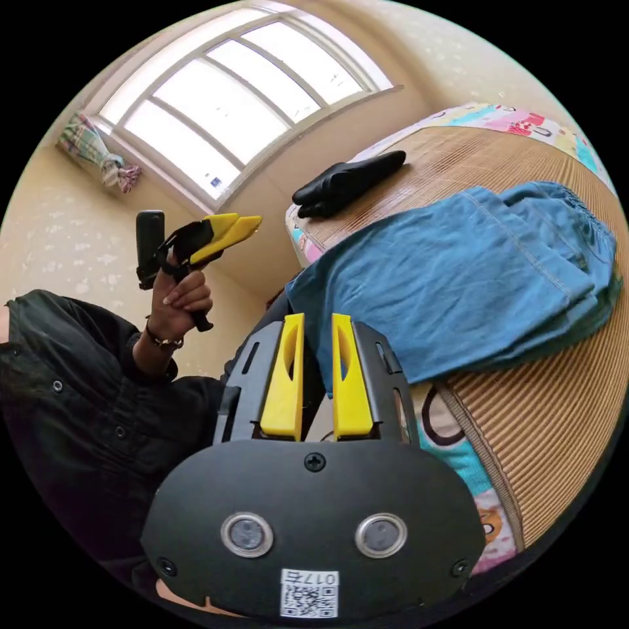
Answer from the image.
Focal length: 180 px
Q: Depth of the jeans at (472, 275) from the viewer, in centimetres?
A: Around 14.1cm.
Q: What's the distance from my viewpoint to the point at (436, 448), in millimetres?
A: Around 116mm.
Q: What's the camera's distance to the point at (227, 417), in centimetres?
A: Around 6.1cm.
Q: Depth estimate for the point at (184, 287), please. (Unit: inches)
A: Around 7.9in.
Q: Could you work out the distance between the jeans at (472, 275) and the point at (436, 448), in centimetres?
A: Around 16.9cm.
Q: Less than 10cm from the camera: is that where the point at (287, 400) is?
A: Yes.
